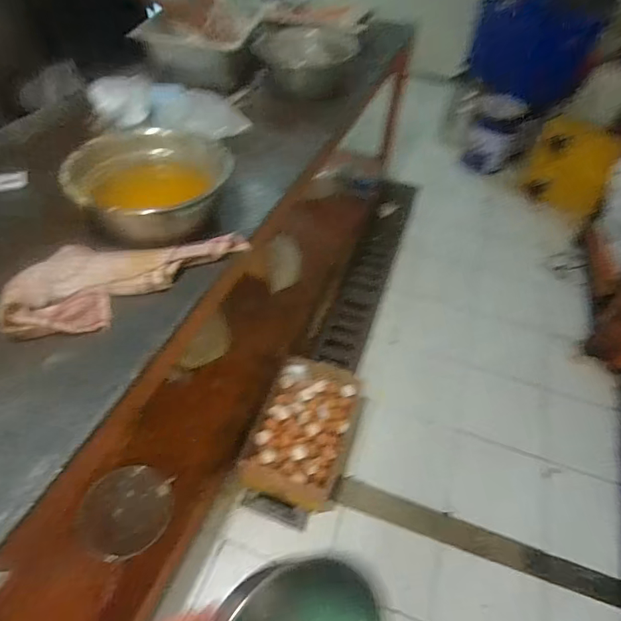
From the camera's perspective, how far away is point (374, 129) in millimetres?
2434

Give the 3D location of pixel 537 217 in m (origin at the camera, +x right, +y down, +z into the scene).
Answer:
(1.270, -0.517, 2.458)

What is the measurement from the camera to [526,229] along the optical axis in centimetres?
235.2

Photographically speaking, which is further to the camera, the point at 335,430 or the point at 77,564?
the point at 335,430

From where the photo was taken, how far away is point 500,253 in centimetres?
239.0

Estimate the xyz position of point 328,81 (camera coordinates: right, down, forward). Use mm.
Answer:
(56, -701, 1346)

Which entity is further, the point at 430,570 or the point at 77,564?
the point at 430,570

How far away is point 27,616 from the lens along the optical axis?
3.439ft

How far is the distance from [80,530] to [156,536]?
0.20 m

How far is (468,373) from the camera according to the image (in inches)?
74.80

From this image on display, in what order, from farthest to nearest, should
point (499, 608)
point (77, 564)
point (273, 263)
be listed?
point (273, 263) > point (499, 608) > point (77, 564)

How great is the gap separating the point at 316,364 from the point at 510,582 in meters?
0.92

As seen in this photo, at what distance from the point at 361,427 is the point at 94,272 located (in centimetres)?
104.3

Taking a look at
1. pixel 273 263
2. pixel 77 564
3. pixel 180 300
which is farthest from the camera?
pixel 273 263

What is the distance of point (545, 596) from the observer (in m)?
1.26

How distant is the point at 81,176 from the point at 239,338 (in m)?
0.95

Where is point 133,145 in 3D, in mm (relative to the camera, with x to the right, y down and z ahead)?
(-397, -370, 987)

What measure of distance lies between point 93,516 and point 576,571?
140.6 centimetres

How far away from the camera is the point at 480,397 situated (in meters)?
1.87

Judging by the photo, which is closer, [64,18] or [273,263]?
[273,263]

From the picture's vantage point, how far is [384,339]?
1.81 m

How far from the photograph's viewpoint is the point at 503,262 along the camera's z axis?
2.40 meters

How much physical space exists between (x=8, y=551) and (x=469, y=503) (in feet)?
4.28
